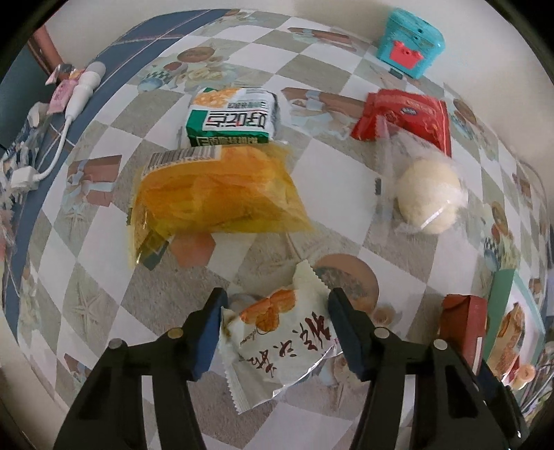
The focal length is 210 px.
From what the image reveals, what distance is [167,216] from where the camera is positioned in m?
0.094

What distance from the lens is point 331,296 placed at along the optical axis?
0.109 metres

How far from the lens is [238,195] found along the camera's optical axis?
9.9 centimetres

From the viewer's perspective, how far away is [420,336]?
0.126 m

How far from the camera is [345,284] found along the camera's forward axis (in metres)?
0.133

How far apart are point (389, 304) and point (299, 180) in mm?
110

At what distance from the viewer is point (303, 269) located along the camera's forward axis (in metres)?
0.129

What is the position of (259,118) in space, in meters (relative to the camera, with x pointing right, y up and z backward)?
(-0.011, 0.079, -0.125)

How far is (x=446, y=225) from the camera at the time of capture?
11.1cm

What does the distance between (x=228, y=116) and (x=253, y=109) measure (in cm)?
1.8

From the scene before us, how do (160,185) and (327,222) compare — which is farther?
(327,222)

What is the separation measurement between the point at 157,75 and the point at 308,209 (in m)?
0.238

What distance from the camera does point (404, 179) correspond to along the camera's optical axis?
0.377 ft

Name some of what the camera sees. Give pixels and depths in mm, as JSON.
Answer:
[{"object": "wrapped bun", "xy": [429, 197], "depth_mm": 108}, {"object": "white snack packet", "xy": [280, 341], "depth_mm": 105}, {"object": "green-and-white packet", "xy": [232, 118], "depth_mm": 124}, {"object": "yellow chip bag", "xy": [215, 194], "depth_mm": 96}]

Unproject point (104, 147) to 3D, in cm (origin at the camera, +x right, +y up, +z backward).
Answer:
(-17.1, 9.1, -14.6)

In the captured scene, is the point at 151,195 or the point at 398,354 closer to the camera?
the point at 398,354

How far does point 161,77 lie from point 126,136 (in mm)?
89

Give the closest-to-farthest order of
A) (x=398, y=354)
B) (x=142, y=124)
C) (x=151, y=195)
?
(x=398, y=354)
(x=151, y=195)
(x=142, y=124)
